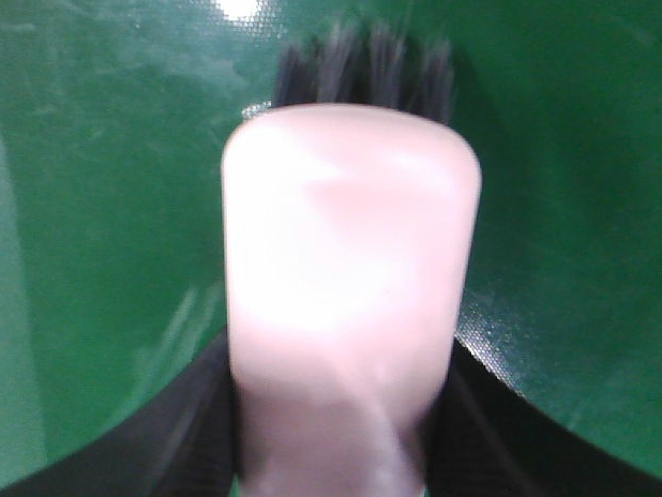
From this vantage point, how far off is the dark bristles near (364, 64)?
Options: 32 cm | 52 cm | 12 cm | 20 cm
Answer: 12 cm
From this vantage point, how far off is the spot at (543, 433)?
Options: 8 cm | 12 cm
Answer: 8 cm
From this vantage point, how far off is the spot at (193, 250)?
Options: 9 cm | 5 cm | 15 cm | 3 cm
Answer: 15 cm
From this vantage point, how far off is the spot at (271, 284)?
Options: 19 cm | 9 cm
Answer: 9 cm
From this vantage point, how far off is the spot at (391, 126)?
Options: 9 cm | 25 cm | 14 cm | 5 cm
Answer: 9 cm
From this vantage point, how far off is the spot at (559, 127)?
Options: 27 cm | 13 cm | 6 cm
Answer: 13 cm
